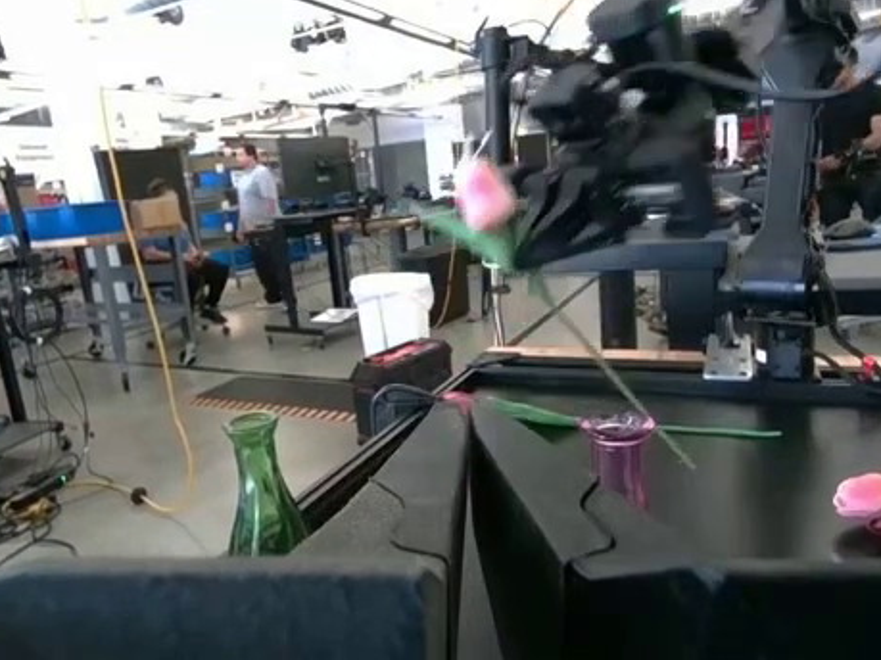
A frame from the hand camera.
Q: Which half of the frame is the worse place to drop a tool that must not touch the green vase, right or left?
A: Left.
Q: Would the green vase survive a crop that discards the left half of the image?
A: No.
